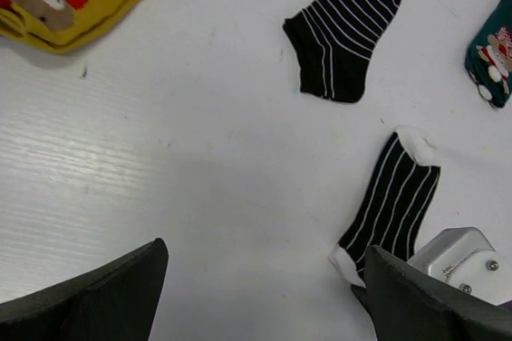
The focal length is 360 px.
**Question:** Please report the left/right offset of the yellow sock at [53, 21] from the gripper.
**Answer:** 150 mm left

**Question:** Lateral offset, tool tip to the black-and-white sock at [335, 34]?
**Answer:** 58 mm right

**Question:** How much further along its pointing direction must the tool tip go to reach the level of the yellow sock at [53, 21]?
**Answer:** 169 mm

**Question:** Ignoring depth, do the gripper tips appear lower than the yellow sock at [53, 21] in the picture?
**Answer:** yes

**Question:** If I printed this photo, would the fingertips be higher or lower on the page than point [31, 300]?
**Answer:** higher

